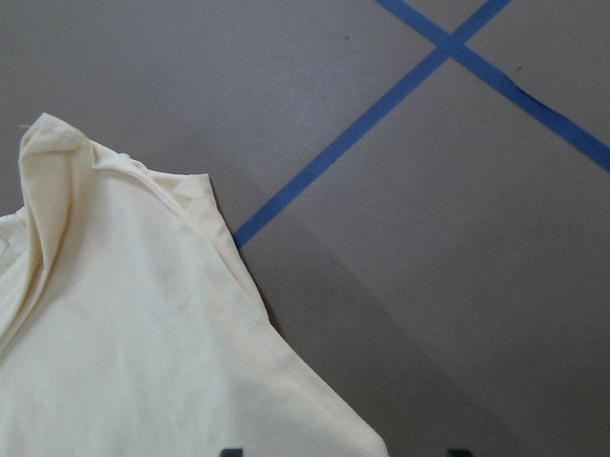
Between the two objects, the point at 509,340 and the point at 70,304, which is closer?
the point at 509,340

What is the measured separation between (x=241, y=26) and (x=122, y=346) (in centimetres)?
21.7

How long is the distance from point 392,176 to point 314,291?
74mm

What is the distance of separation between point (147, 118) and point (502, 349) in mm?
254

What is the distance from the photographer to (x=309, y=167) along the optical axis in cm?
25.3

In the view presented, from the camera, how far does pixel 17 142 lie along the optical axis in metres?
0.326

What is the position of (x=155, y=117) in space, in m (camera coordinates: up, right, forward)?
(0.073, -0.101, 0.295)

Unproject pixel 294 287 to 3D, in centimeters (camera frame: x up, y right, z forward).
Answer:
(-3.2, -0.6, 23.5)

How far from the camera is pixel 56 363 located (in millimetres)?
257

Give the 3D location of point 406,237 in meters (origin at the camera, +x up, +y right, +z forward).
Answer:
(-0.005, 0.051, 0.225)

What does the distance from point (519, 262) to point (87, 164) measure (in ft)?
0.825

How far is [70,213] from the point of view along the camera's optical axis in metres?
0.277

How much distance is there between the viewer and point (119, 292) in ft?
0.840

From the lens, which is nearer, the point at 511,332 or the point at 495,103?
the point at 511,332

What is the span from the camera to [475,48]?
24.4cm

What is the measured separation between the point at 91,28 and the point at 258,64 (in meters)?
0.154

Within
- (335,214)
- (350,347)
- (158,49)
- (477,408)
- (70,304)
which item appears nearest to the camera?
(477,408)

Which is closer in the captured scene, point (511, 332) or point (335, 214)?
point (511, 332)

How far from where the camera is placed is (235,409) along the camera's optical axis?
21.5cm

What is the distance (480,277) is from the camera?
0.689 feet

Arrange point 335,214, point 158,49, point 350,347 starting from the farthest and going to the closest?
point 158,49 > point 335,214 > point 350,347

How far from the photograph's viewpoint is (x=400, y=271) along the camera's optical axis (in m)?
0.221

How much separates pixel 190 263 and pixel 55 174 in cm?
11.4
